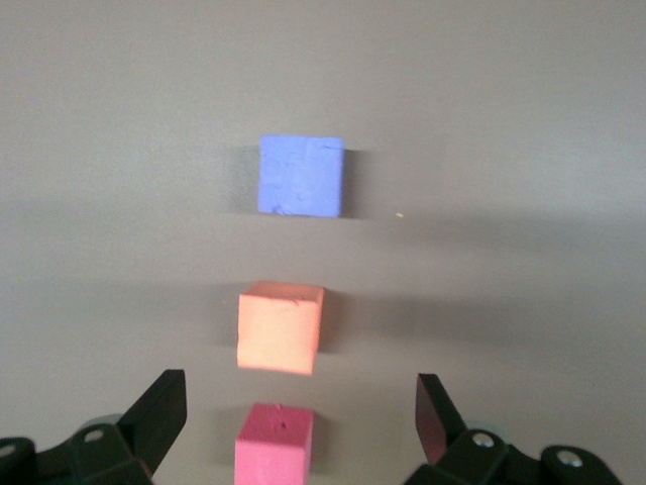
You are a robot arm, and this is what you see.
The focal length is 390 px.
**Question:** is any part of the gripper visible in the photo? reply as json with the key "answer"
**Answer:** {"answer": "yes"}

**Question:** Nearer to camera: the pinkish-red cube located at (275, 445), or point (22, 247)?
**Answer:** The pinkish-red cube located at (275, 445)

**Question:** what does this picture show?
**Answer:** a blue, an orange and a pink block lined up on a plain grey surface, with two black gripper fingers at the bottom edge.

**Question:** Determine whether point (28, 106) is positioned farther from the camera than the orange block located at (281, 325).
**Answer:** Yes

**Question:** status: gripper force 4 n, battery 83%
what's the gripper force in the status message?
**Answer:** the gripper force is 4 n.

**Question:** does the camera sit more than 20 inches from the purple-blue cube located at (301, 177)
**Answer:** No

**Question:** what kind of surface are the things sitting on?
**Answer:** a plain, smooth grey surface

